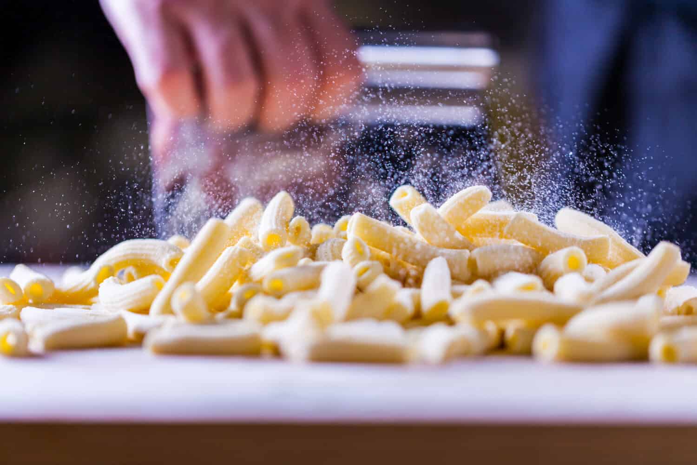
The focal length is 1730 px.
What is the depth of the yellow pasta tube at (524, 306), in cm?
58.4
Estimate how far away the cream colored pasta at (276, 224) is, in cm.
69.2
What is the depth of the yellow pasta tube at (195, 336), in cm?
58.1
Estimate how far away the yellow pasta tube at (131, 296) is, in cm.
65.8
